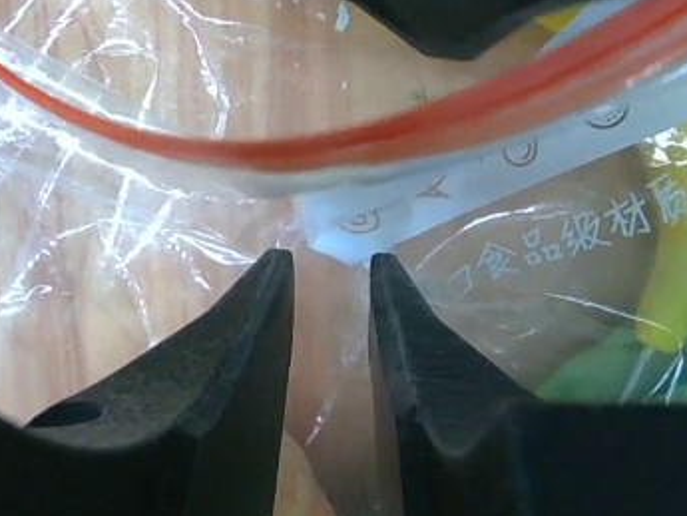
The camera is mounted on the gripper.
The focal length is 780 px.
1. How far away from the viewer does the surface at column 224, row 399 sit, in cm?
Roughly 8cm.
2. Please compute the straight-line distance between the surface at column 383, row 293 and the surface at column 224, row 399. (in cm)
Around 4cm.
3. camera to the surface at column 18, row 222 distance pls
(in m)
Looks like 0.19m.
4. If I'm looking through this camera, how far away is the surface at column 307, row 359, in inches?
8in or so.
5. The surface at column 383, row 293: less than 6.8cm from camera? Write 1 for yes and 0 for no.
0
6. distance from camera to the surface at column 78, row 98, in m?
The surface at column 78, row 98 sits about 0.18m away.
